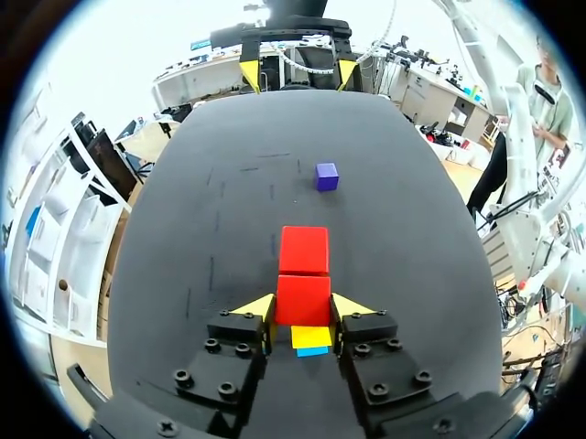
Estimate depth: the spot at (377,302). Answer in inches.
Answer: Roughly 8.3 in.
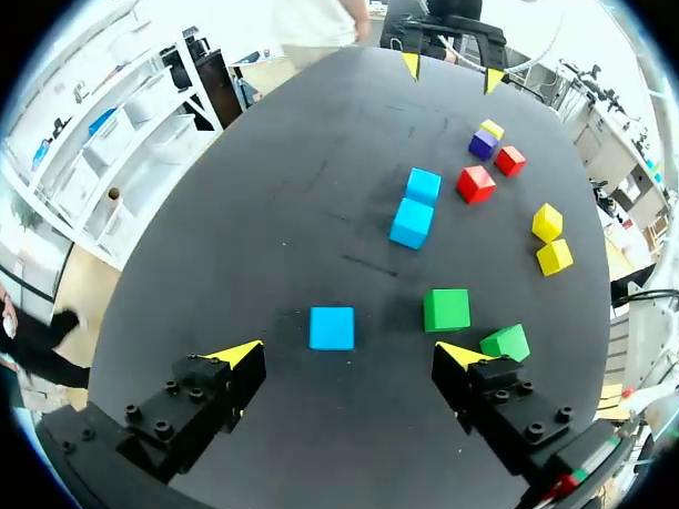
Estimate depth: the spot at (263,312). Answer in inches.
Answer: Roughly 7.8 in.
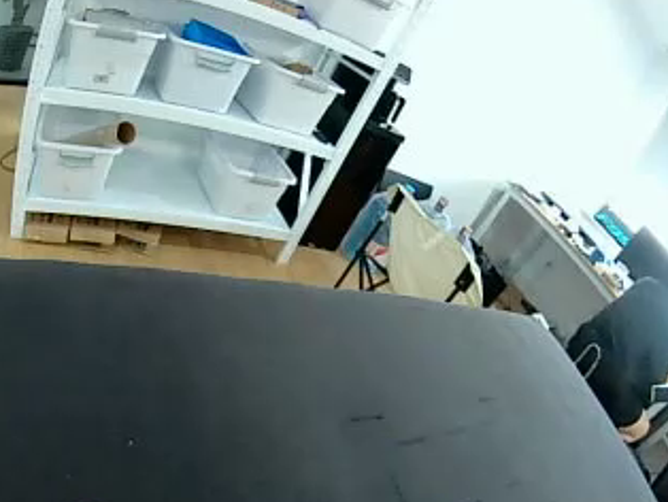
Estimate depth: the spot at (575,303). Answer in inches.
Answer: Roughly 117.5 in.
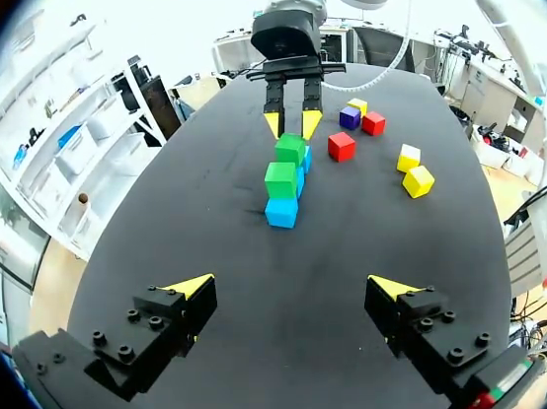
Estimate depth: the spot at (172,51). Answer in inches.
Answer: Roughly 68.4 in.
